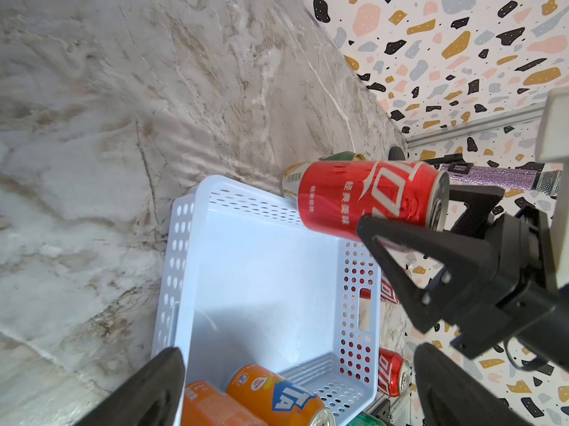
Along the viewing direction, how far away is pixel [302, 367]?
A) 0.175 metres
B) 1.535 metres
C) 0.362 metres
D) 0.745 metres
C
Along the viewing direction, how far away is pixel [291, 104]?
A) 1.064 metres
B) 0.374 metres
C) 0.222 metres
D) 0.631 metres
B
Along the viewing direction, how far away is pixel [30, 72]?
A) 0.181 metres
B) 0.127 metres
A
